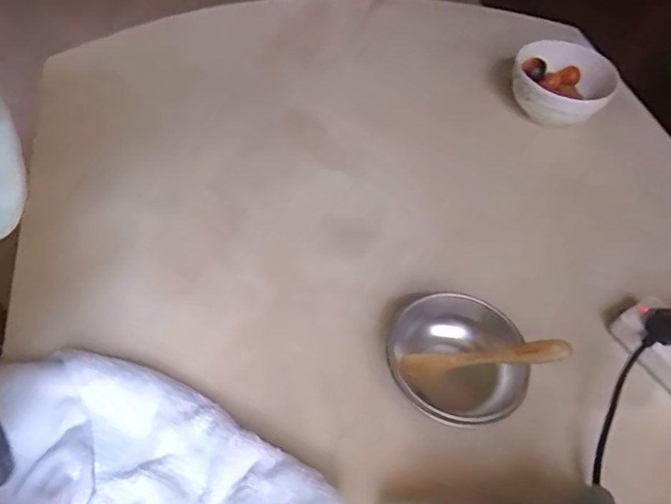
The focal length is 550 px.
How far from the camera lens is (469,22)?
0.923 meters

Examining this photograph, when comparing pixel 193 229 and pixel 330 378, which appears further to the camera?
pixel 193 229

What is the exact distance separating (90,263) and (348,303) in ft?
0.891

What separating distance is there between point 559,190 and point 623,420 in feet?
0.996

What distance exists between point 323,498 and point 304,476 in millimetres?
22

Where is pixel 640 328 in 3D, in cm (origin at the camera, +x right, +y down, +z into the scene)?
(28.5, 7.1, 51.9)

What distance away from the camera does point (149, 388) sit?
0.449 meters

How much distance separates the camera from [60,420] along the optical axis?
0.436 meters

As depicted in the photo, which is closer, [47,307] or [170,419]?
[170,419]

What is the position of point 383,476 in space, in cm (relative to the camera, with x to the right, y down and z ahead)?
(3.8, 17.8, 43.4)

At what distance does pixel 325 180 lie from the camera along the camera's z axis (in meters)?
0.636

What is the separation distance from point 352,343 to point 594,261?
0.982ft

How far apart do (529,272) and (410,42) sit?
19.30 inches

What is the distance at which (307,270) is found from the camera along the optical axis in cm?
55.5

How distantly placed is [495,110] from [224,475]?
24.31 inches

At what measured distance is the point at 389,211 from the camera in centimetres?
60.1

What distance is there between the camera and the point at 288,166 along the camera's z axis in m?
0.649

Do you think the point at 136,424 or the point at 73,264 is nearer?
the point at 136,424

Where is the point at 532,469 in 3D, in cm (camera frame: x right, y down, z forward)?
(15.7, 17.3, 43.8)

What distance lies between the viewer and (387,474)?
434 mm

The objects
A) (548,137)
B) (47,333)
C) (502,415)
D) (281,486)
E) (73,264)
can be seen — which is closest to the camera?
(281,486)

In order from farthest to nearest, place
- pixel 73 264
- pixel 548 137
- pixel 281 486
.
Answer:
pixel 548 137 → pixel 73 264 → pixel 281 486

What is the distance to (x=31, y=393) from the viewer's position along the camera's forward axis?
43.8cm
